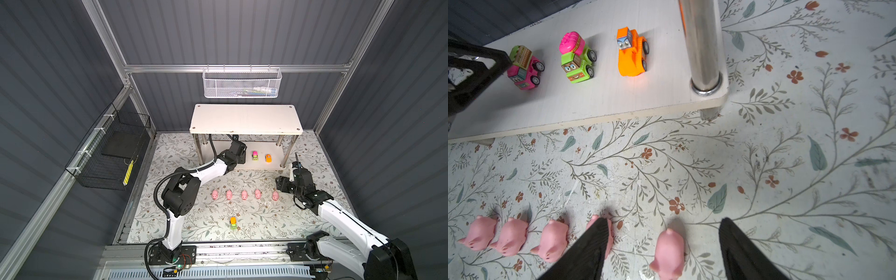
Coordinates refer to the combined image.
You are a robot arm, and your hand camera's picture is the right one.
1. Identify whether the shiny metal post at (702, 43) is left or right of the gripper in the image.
right
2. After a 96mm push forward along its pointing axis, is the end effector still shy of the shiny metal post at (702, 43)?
no
